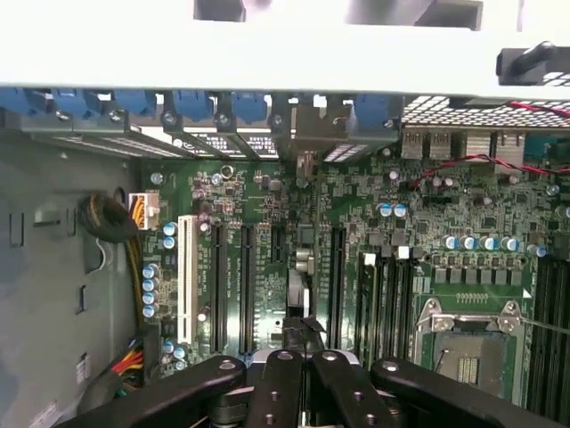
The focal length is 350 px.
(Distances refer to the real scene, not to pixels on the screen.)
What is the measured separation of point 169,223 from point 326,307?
12.2 cm

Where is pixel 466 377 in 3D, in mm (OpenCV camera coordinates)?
(128, 112, 245)

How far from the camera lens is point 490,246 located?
0.231m

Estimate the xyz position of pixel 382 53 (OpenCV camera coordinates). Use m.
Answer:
(0.025, -0.041, 0.087)

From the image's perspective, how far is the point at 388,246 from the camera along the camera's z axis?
0.223 m

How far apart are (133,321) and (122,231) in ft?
0.283

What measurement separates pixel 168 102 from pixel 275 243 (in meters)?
0.130

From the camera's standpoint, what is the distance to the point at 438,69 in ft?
0.286

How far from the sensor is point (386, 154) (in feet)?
0.740

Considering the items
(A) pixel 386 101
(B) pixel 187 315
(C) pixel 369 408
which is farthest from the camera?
(B) pixel 187 315

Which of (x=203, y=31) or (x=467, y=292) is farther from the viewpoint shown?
(x=467, y=292)

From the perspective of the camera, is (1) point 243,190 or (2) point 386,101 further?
(1) point 243,190

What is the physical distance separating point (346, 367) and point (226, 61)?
8.9 cm

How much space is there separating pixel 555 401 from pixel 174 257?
0.285 m

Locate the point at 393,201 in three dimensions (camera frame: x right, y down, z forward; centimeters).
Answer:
(7.4, -1.2, 23.8)

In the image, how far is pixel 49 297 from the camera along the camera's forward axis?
6.38 inches

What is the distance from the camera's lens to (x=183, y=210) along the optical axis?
0.790 ft

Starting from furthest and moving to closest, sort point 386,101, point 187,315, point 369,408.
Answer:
point 187,315
point 386,101
point 369,408

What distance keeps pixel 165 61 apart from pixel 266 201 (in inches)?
6.14

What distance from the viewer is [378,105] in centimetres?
11.6

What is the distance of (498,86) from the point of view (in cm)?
8.8

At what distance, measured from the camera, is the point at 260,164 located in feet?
0.784

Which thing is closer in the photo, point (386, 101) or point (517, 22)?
point (386, 101)
